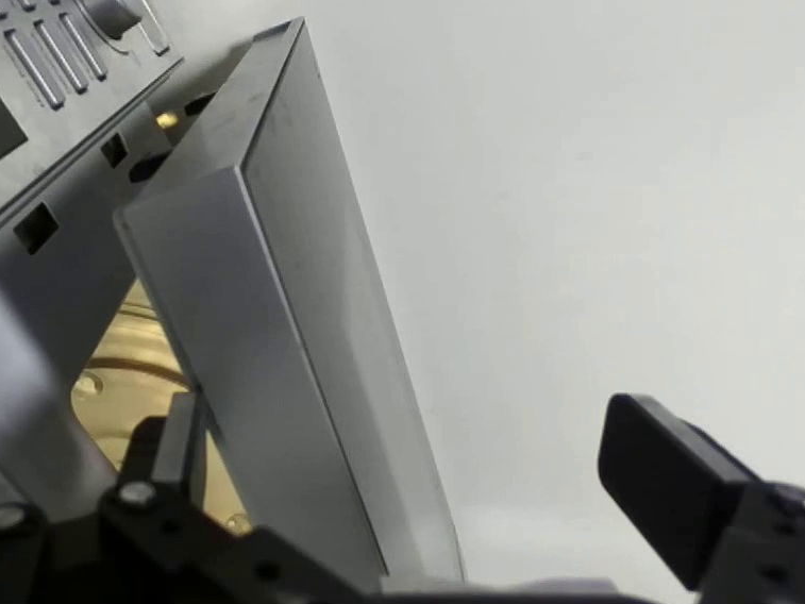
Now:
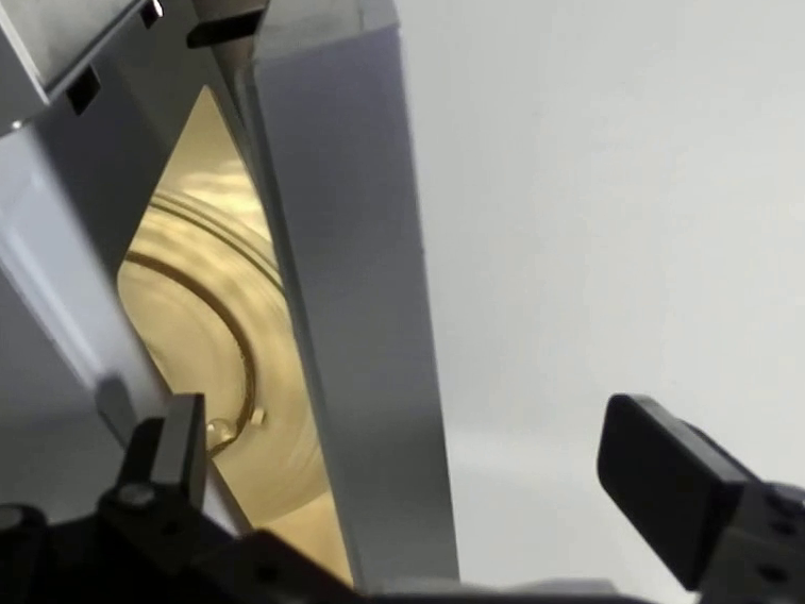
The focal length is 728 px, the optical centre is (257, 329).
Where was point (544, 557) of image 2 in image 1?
out of view
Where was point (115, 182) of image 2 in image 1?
[76, 304]
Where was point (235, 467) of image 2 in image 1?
hidden
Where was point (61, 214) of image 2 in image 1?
[11, 341]
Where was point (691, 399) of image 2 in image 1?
hidden
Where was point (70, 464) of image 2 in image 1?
hidden
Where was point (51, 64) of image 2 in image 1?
out of view
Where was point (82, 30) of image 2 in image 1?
out of view
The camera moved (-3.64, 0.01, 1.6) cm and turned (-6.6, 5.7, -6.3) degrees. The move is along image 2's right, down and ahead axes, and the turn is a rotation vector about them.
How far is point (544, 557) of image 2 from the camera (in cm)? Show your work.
In image 1: out of view, so can't triangulate
Depth by eye: about 56.4 cm
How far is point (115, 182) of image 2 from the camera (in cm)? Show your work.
In image 1: (76, 304)
Lens distortion: small
With the camera's turn undone = (76, 304) rotated by (6.6, -5.7, 6.3) degrees = (3, 193)
Parallax in x = 3 - 115 = -112 px
Pixels from centre = 3 - 257 = -254 px
Depth = (focal length * move right - pixels from centre * move ahead) / parallax = (728 * (-3.64) - (-254) * 1.6) / (-112) = (-2649.92 - (-406.4)) / (-112) = -2243.52 / (-112) = 20.0 cm
